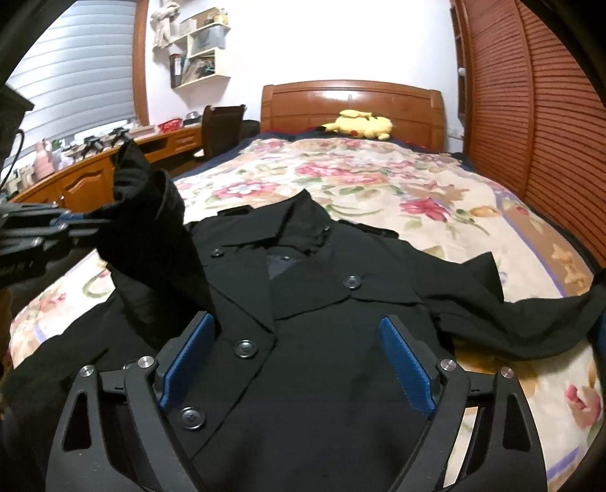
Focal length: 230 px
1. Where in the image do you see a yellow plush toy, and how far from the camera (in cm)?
(360, 125), 133 cm
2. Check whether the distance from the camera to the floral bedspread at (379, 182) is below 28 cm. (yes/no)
no
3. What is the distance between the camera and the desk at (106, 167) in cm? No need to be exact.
91 cm
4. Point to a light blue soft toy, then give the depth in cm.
light blue soft toy not visible
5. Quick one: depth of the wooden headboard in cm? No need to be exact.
144 cm
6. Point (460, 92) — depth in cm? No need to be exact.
114 cm
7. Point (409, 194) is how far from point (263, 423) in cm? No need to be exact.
64 cm
